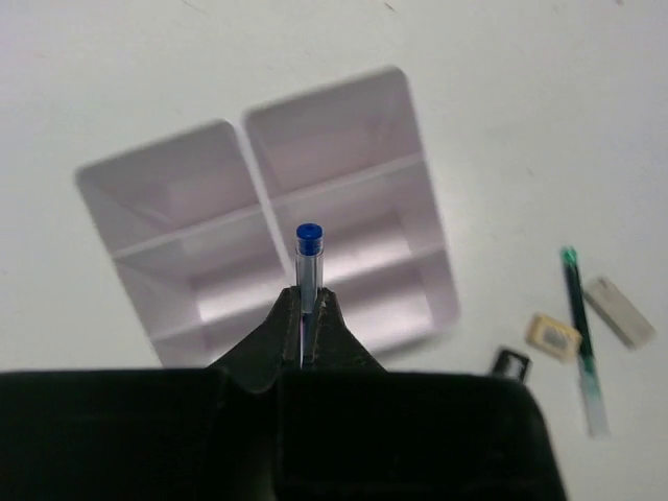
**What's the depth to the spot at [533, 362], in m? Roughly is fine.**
0.32

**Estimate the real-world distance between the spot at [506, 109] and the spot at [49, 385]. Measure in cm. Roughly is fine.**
40

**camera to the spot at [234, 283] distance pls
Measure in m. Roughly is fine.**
0.34

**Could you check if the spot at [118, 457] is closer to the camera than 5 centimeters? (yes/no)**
yes

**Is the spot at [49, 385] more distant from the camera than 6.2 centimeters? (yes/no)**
no

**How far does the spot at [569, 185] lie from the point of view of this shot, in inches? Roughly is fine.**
13

